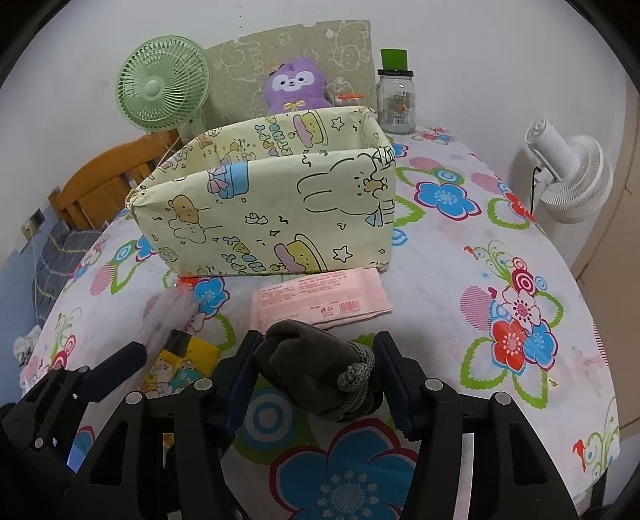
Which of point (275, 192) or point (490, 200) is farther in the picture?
point (490, 200)

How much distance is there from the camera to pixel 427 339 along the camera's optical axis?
0.14m

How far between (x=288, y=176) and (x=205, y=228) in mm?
72

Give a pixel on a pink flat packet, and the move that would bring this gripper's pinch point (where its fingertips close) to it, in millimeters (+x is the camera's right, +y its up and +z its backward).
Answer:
(320, 297), offset (0, 21, -33)

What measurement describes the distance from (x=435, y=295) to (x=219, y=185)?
0.16 metres

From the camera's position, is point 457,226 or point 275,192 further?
point 457,226

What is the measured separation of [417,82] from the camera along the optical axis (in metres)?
0.43

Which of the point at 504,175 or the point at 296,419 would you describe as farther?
the point at 504,175

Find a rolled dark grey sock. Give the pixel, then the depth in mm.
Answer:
[316, 369], 87 mm

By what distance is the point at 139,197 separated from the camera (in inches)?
5.40

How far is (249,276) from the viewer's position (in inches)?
7.98

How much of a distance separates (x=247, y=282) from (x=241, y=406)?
0.431 ft

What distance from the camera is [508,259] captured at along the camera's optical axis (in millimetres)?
177

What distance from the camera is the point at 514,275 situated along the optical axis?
0.16m

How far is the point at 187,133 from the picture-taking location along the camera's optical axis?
55.8 centimetres

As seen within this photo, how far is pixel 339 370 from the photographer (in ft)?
0.30

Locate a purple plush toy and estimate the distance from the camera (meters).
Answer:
(296,86), 0.398 meters

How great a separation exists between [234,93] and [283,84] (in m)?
0.18

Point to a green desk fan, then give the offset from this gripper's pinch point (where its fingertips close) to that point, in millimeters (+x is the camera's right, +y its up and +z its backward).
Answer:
[164, 90], offset (-283, 375, -161)

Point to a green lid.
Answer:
(394, 60)

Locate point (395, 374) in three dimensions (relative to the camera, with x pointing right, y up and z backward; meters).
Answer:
(0.029, -0.037, -0.084)

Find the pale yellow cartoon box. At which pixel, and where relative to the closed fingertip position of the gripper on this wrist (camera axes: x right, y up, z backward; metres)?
[275,215], offset (-0.027, 0.073, -0.020)

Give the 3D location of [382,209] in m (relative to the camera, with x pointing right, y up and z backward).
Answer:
(0.039, 0.040, -0.143)
